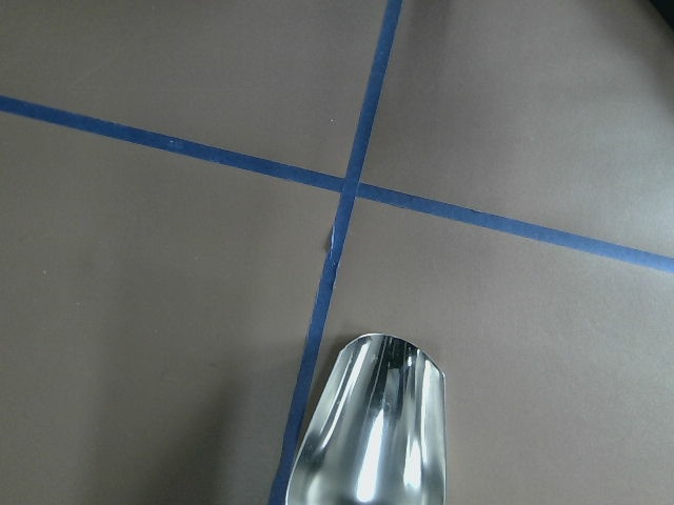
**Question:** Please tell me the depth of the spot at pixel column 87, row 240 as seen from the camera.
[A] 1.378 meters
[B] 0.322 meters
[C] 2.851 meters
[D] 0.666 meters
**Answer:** B

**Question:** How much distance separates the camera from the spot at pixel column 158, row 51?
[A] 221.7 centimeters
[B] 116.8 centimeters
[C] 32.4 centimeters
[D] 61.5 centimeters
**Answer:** C

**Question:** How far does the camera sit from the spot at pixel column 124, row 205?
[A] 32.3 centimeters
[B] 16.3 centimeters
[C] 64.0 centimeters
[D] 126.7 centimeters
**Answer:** A

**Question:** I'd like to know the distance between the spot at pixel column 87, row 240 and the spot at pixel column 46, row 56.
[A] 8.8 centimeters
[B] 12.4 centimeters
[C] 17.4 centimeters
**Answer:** B

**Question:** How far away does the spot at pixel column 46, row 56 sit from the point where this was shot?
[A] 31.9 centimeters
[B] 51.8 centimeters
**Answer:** A

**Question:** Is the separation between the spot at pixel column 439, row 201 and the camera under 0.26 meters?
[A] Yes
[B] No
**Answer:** B

